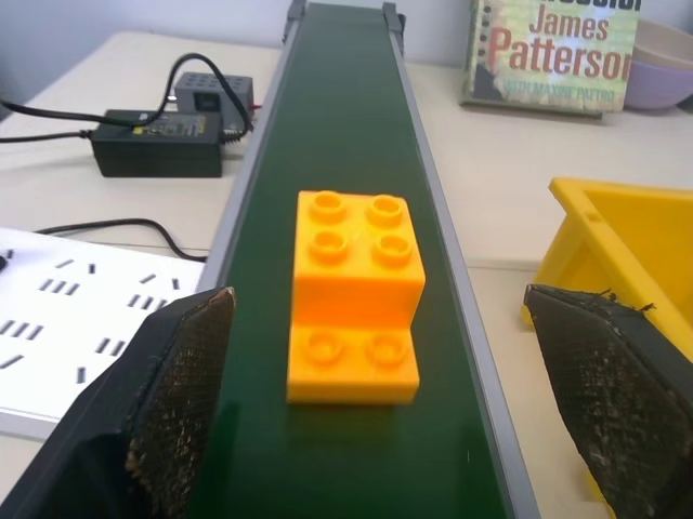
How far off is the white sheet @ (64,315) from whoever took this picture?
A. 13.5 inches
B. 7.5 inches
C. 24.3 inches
B. 7.5 inches
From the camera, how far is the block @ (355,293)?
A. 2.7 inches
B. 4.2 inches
B. 4.2 inches
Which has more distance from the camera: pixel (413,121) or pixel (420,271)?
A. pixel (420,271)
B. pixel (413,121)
B. pixel (413,121)
